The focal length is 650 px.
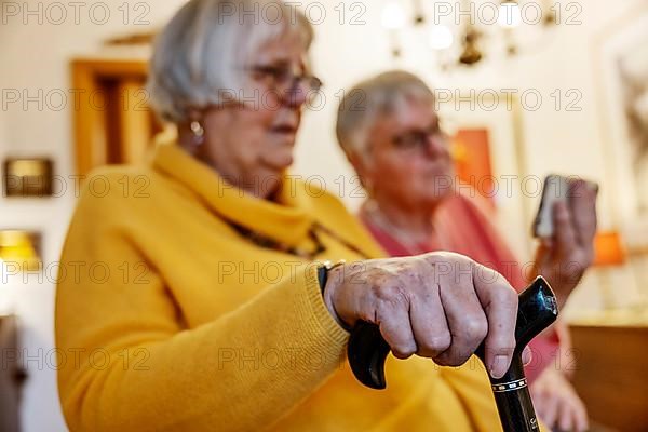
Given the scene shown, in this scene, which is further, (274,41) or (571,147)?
(571,147)

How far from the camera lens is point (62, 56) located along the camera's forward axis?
8.31ft

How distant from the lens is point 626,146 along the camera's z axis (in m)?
2.65

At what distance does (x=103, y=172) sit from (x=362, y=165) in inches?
19.2

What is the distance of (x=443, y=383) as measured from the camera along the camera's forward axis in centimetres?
66

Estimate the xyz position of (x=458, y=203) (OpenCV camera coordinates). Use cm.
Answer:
(23, -2, 110)

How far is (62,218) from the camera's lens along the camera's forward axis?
98.0 inches

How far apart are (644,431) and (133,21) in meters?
2.23

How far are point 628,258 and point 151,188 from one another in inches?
98.0

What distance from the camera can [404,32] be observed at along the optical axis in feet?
9.09

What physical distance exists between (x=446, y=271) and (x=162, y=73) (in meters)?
0.51

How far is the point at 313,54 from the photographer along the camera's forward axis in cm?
266

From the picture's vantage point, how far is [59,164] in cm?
253

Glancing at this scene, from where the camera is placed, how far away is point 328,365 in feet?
1.47

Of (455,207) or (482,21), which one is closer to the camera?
(455,207)

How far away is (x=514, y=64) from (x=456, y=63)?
0.62 metres

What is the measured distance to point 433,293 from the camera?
374 mm

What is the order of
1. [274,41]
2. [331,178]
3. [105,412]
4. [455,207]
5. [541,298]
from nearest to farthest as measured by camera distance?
1. [541,298]
2. [105,412]
3. [274,41]
4. [455,207]
5. [331,178]

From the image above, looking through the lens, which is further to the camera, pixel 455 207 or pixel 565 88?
pixel 565 88

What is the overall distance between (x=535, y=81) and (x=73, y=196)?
6.61 ft

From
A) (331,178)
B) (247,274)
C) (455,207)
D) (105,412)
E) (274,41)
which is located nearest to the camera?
(105,412)

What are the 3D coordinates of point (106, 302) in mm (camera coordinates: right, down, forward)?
(-188, 75, 565)

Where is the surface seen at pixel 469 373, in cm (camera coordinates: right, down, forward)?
(15, 16, 66)
